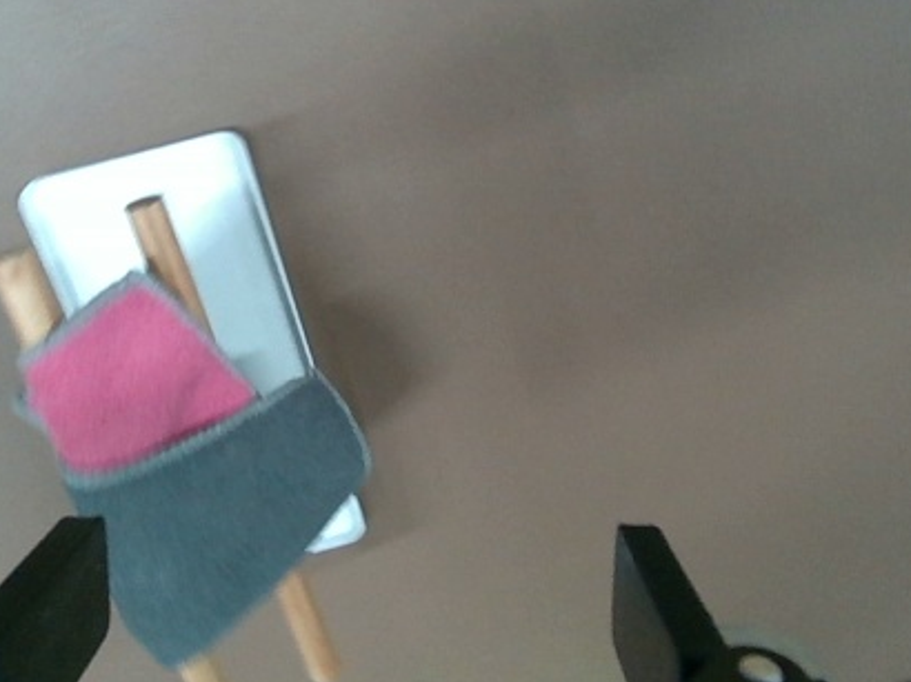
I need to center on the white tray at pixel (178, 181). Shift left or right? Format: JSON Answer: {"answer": "left"}
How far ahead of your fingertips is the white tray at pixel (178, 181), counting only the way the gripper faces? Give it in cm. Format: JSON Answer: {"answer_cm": 24}
